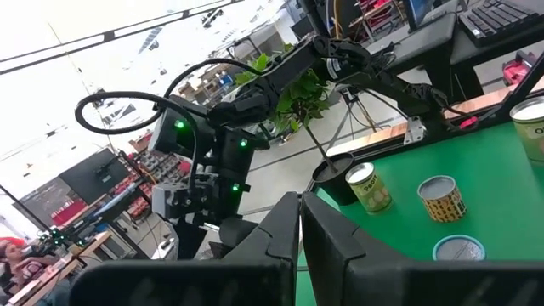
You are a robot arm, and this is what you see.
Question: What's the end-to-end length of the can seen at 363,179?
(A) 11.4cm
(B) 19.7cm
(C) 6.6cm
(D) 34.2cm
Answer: (A)

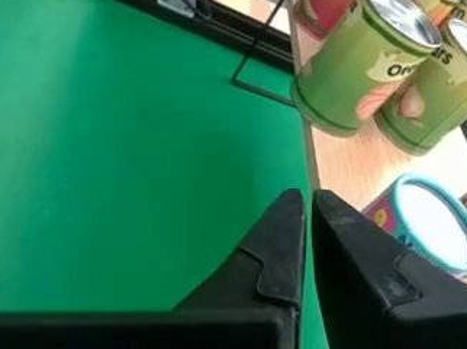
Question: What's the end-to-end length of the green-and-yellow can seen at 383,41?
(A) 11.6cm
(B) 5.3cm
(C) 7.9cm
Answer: (A)

